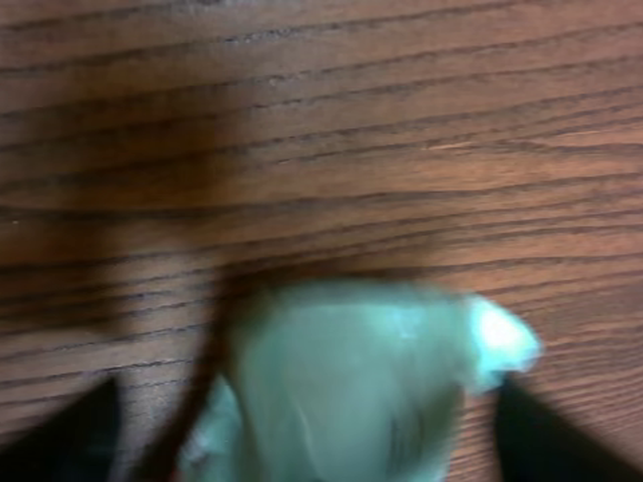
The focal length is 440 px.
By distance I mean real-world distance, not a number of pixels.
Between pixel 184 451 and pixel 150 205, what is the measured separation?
72 millimetres

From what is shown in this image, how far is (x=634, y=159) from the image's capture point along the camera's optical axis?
13.9cm

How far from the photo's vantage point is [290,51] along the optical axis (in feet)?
0.32

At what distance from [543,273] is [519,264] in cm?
1.1

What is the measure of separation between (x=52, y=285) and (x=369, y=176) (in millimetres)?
81

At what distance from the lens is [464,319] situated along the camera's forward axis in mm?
132

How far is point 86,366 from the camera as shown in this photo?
0.347 feet

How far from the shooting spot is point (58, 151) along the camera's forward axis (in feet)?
0.29

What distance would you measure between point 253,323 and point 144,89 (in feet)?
0.20

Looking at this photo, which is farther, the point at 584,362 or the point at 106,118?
the point at 584,362

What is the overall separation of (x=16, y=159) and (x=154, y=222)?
1.20 inches

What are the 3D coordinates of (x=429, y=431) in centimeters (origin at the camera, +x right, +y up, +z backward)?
(3.0, -5.3, -12.2)

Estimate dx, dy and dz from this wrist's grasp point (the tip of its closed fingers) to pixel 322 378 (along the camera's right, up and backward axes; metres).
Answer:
(0.005, -0.001, -0.017)

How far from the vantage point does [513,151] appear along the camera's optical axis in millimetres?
124

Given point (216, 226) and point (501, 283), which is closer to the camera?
point (216, 226)

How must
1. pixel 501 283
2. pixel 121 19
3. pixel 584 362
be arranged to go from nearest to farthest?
pixel 121 19, pixel 501 283, pixel 584 362

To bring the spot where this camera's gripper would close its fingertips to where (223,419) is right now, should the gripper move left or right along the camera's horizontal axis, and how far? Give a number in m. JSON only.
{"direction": "left", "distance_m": 0.021}

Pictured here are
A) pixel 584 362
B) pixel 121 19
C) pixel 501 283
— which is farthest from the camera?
pixel 584 362

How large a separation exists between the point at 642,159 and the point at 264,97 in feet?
0.40

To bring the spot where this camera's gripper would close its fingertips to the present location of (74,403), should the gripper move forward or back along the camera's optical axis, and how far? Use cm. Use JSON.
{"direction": "back", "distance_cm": 1.8}

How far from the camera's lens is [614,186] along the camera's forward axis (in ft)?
0.46

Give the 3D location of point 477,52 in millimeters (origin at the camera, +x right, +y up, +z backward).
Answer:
(39, 48, -112)

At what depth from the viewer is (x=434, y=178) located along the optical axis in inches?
4.69

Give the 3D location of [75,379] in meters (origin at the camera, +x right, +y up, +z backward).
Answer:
(-0.062, -0.035, -0.106)

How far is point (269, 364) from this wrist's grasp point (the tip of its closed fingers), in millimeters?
18

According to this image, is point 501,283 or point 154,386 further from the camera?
point 501,283

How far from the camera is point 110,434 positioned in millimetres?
91
